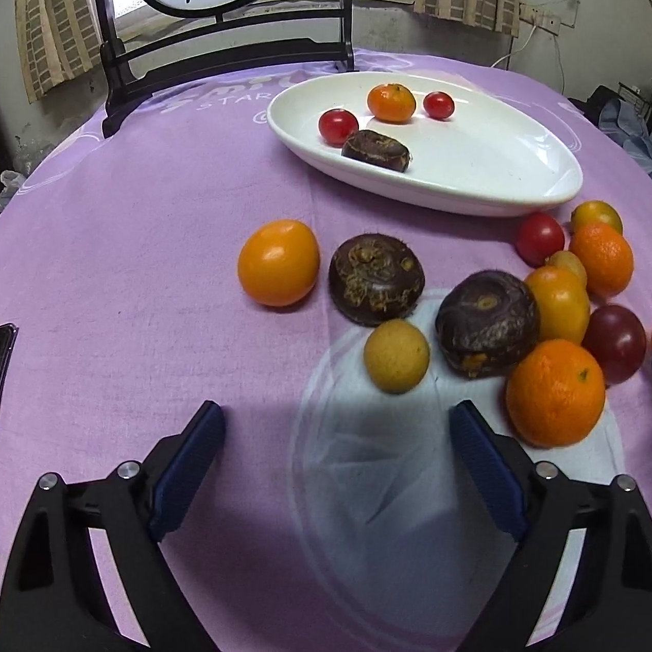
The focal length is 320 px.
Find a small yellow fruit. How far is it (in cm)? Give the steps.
Location: (395, 355)
Edge pixels: (371, 381), (421, 332)
Apparent span = sqrt((421 - 371)**2 + (381 - 332)**2) = 70 px
Real span ~ 2.5 cm
Distance = focal length * real span / apparent span = 320 * 2.5 / 70 = 11.4 cm
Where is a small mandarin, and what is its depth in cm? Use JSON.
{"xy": [391, 101], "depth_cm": 21.9}
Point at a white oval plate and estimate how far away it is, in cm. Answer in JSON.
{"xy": [496, 196], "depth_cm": 13.3}
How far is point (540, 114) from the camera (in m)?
0.29
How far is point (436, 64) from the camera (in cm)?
37.0
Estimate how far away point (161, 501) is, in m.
0.06
